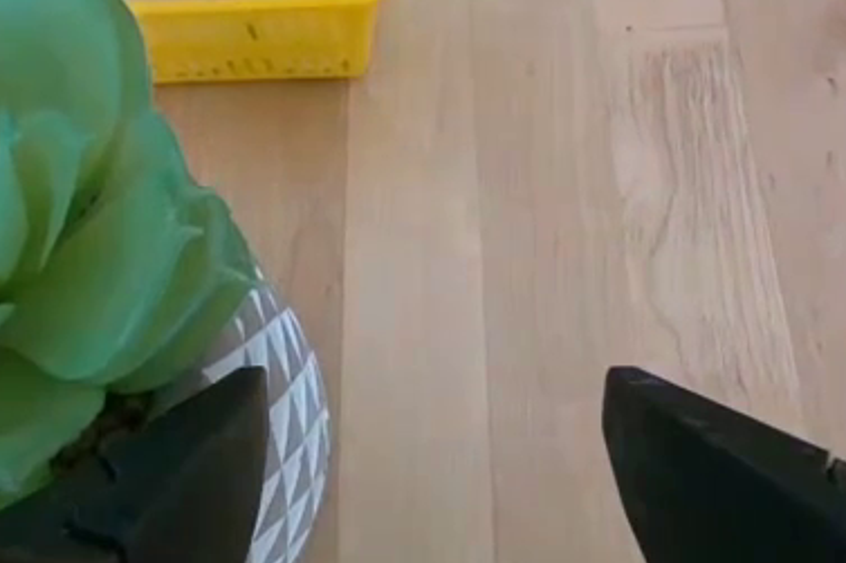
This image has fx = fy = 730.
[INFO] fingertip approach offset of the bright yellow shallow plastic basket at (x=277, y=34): 6.4 inches.
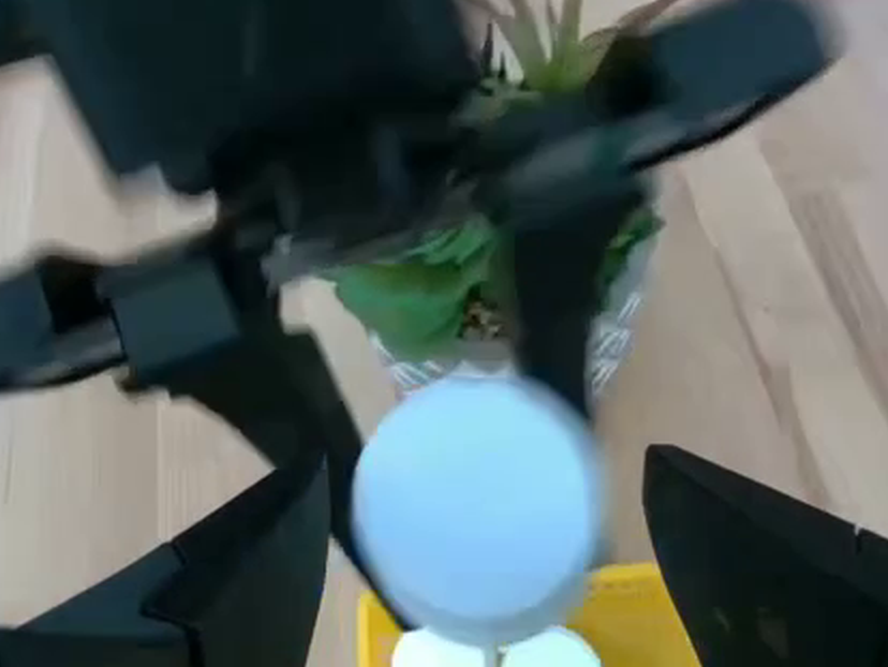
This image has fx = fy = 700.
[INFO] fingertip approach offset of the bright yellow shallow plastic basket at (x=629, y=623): 6.3 inches.
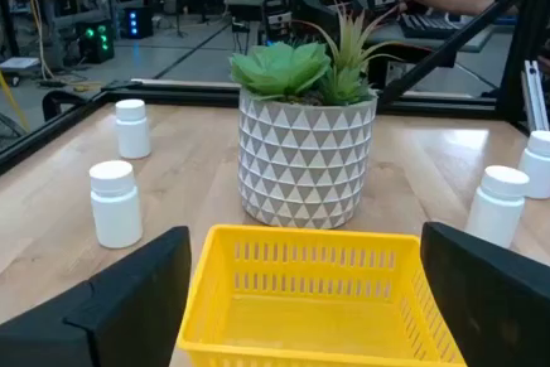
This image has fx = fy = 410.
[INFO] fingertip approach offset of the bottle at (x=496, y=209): 8.9 inches.
